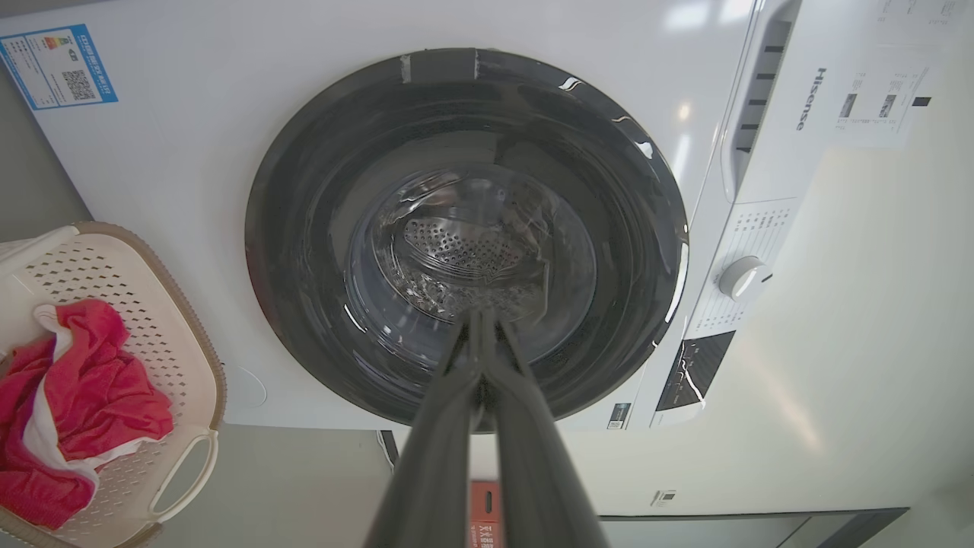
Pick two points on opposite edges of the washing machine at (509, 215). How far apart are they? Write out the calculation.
Physical span ≈ 85.7 cm
Endpoints: (93, 215), (794, 215)
Span in pixels = 794 − 93 = 701 px
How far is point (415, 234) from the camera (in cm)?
49.0
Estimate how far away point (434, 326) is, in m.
0.56
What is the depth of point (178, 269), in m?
0.48
